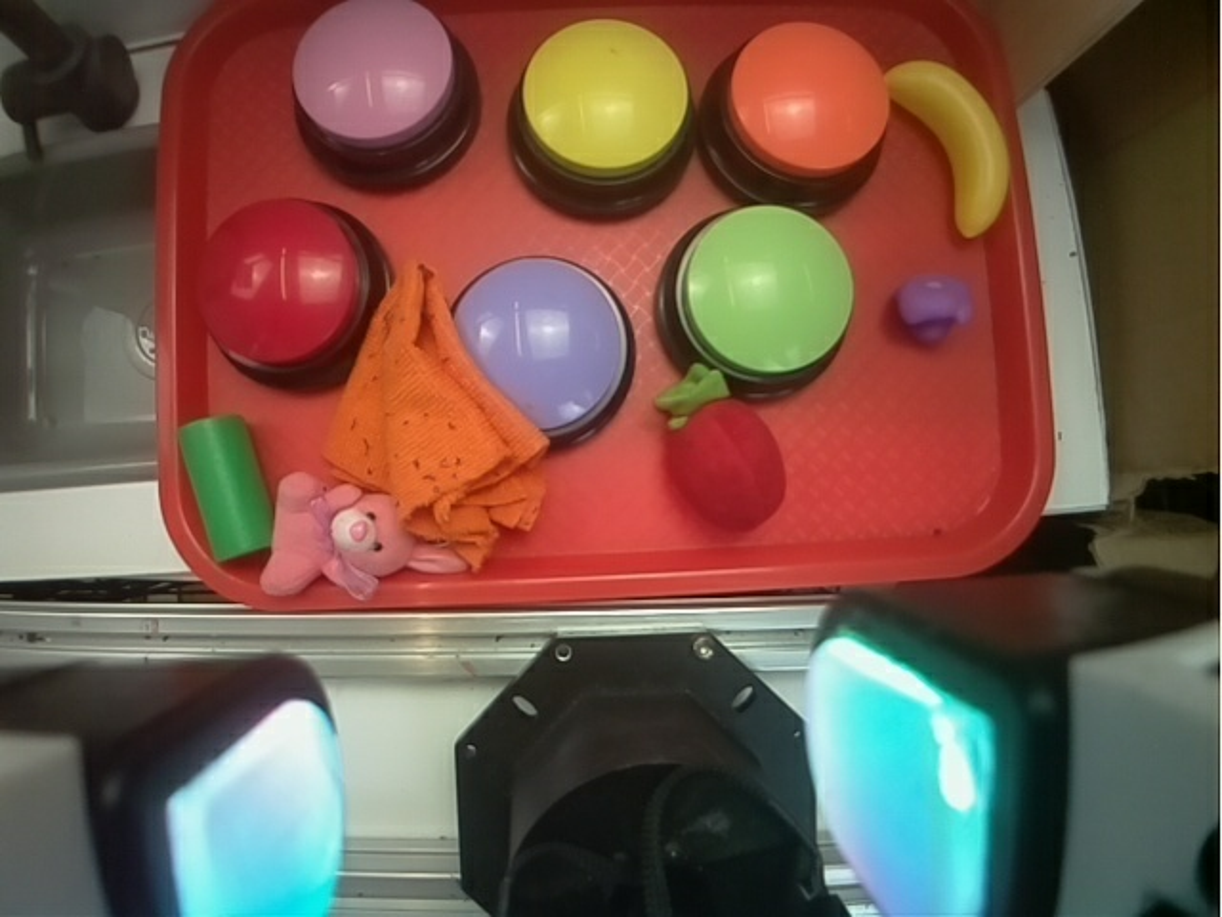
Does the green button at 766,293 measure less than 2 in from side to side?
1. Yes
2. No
2

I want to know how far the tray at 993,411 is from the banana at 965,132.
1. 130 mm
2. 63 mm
1

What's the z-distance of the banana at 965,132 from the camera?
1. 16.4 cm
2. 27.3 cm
2

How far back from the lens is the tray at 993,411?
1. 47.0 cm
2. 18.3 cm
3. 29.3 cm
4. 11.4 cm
3

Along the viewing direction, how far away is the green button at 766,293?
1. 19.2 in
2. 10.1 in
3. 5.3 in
2

